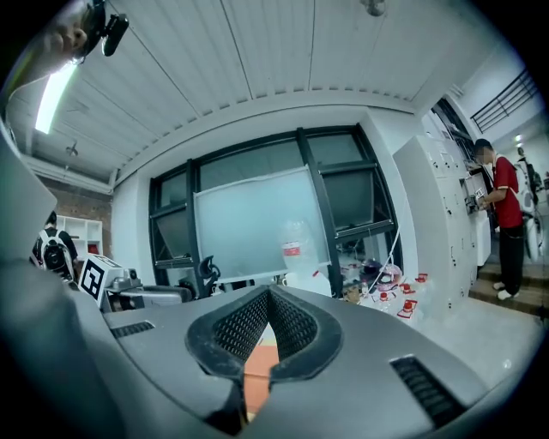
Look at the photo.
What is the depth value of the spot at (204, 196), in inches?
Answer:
roughly 63.9 in
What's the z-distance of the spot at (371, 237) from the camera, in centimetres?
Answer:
roughly 168.9 cm
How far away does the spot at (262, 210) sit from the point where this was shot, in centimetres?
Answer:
roughly 153.0 cm
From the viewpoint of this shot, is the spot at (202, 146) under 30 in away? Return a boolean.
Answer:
false
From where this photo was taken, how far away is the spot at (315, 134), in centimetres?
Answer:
roughly 159.2 cm
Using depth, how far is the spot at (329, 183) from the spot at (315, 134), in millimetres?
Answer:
roughly 774 mm
